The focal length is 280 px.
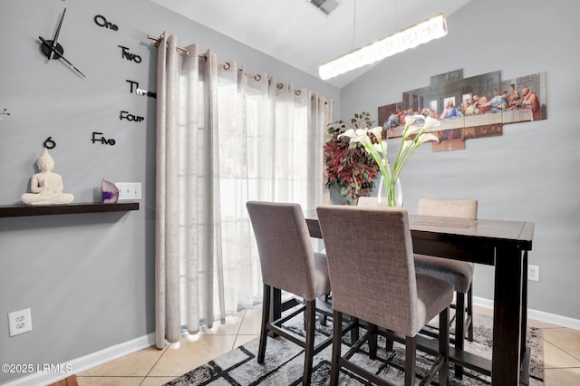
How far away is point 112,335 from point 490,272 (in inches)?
122

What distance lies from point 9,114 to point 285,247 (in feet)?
5.21

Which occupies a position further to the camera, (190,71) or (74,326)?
(190,71)

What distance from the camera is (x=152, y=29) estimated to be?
1954mm

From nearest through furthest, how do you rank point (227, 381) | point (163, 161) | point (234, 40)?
point (227, 381)
point (163, 161)
point (234, 40)

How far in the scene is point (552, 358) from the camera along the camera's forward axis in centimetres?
183

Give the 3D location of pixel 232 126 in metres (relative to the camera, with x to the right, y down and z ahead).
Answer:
(-0.48, -0.56, 2.36)

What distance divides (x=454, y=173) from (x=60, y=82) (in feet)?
10.5

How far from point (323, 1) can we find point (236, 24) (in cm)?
77

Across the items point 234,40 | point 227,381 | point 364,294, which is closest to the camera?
point 364,294

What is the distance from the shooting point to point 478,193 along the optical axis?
8.77 ft

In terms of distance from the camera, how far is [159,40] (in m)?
1.92

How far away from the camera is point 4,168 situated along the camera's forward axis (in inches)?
56.8

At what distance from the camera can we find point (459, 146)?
9.07 ft

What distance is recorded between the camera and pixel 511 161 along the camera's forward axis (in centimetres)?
249

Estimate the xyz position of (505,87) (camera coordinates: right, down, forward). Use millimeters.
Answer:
(1905, -934, 2506)

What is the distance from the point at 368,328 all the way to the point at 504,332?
735mm

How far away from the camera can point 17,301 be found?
4.91ft

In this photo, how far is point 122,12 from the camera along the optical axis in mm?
1820

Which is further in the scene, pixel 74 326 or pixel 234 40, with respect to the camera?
pixel 234 40

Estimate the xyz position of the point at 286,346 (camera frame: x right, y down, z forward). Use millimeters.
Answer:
(-22, 1056, 1946)

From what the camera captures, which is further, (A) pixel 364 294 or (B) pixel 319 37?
(B) pixel 319 37

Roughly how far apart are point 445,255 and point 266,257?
97 cm
